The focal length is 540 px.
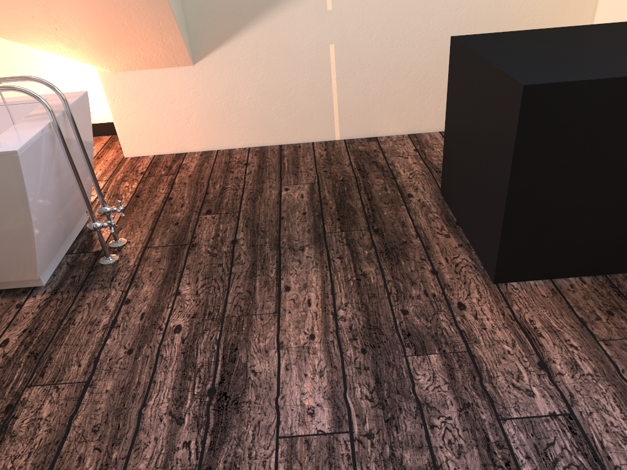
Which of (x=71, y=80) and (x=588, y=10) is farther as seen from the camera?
(x=71, y=80)

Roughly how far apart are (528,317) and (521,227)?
0.32 meters

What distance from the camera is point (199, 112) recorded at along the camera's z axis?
11.5ft

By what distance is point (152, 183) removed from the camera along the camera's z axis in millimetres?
3238

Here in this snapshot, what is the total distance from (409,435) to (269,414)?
1.38 feet

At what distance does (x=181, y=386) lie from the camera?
70.0 inches

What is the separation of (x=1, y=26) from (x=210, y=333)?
221cm

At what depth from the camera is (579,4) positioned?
323 centimetres

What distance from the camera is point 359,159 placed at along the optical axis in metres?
3.32

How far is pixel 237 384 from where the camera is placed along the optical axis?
1767 mm

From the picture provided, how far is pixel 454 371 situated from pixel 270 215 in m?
1.35

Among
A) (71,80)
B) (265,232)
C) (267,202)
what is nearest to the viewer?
(265,232)

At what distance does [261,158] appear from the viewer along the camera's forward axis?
346cm

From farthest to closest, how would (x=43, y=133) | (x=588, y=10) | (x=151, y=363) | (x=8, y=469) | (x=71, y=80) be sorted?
1. (x=71, y=80)
2. (x=588, y=10)
3. (x=43, y=133)
4. (x=151, y=363)
5. (x=8, y=469)

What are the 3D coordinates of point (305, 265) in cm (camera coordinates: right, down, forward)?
(-3, 4, 234)

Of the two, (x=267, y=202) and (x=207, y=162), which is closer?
(x=267, y=202)

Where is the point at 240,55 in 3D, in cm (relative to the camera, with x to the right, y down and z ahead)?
(-44, -123, 332)

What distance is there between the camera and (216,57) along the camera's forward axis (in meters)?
3.32

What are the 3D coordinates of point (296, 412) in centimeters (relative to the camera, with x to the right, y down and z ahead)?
(-5, 48, 165)

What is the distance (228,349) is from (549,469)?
1065 mm

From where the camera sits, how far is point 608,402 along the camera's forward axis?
1593 millimetres

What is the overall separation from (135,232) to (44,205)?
61 cm
